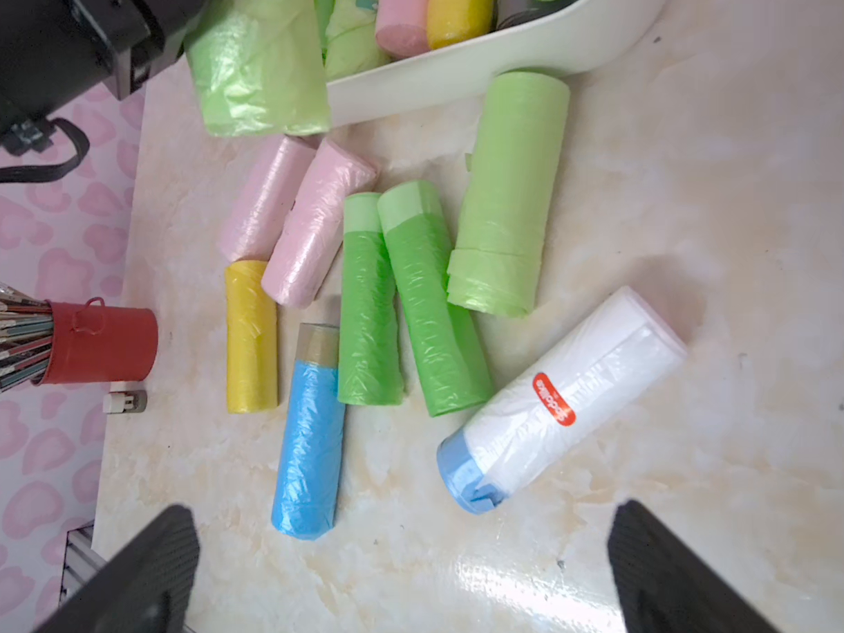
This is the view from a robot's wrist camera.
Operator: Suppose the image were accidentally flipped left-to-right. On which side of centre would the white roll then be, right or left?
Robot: Left.
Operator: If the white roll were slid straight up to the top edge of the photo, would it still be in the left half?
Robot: No.
